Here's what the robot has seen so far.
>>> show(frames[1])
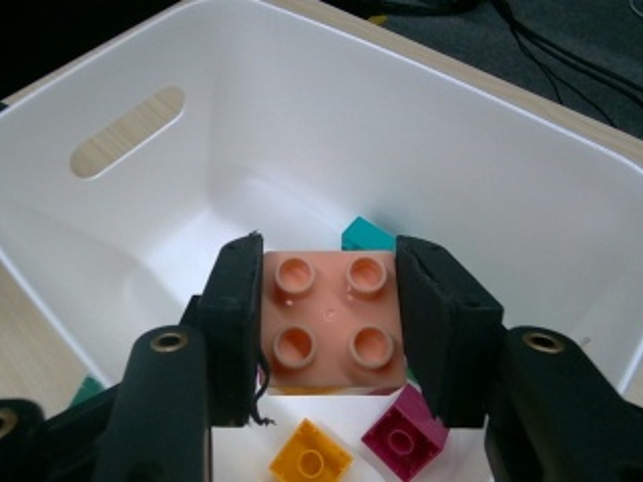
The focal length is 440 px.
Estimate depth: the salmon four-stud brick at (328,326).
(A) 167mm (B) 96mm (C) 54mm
B

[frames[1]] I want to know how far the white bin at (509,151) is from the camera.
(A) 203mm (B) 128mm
A

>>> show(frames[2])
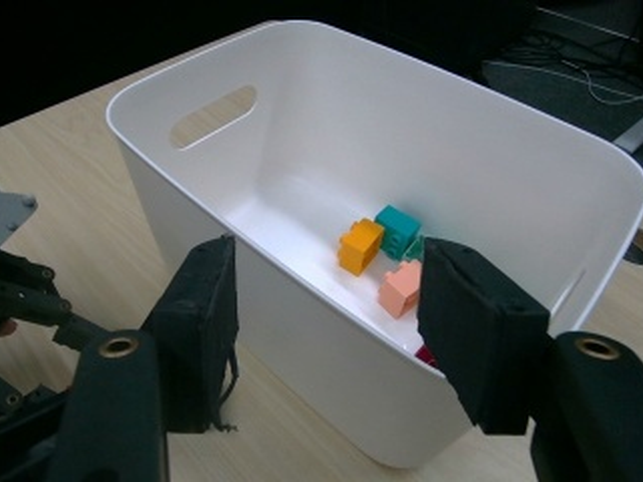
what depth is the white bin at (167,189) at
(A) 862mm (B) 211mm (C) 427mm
B

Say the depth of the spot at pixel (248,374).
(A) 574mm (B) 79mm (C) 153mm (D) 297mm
D

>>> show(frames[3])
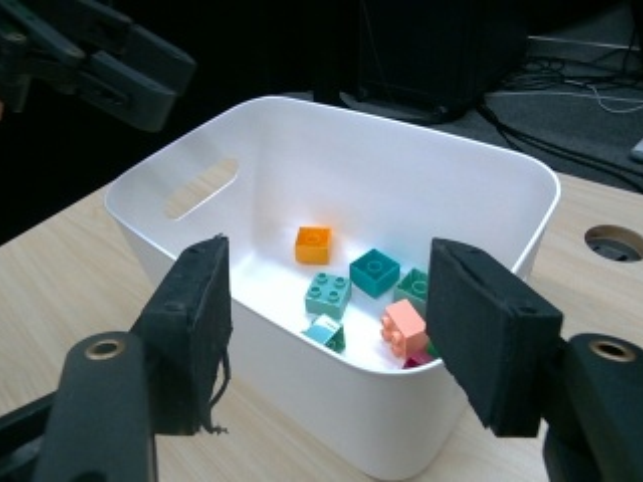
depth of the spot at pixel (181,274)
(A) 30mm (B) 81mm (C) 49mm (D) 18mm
B

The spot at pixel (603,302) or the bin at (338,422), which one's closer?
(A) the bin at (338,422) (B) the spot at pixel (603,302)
A

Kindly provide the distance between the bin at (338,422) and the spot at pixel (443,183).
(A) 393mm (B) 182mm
B

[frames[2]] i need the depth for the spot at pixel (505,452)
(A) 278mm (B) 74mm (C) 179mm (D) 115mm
A

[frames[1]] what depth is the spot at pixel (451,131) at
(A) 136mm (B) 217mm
B

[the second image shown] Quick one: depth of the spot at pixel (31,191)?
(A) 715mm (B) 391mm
B

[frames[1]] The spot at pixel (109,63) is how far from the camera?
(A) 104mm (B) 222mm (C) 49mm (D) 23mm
B

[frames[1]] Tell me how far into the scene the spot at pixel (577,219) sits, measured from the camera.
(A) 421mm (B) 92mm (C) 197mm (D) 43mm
C

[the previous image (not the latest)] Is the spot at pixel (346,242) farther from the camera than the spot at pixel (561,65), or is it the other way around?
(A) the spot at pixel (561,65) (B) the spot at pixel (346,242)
A

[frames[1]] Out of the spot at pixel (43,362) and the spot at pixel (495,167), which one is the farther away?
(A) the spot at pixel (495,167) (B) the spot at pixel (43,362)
B

